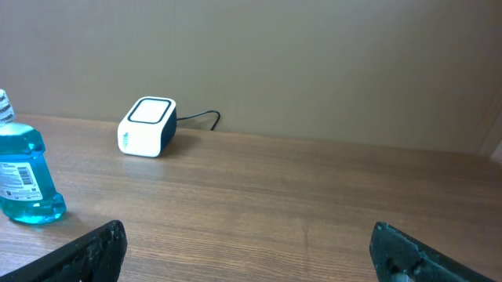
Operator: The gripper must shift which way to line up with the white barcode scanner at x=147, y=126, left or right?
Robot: left
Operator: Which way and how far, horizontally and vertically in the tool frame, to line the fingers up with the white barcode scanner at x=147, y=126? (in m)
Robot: left by 0.20 metres, down by 0.11 metres
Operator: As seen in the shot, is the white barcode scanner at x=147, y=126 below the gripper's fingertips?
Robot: no
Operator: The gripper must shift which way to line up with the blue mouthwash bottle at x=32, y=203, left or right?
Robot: left
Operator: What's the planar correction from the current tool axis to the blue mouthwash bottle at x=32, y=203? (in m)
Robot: left by 0.28 metres, down by 0.13 metres
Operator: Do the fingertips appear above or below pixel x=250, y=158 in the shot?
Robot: below
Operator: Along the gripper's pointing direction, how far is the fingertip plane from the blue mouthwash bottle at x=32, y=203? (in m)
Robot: approx. 0.18 metres
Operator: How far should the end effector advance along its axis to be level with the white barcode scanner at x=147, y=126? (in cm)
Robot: approx. 39 centimetres
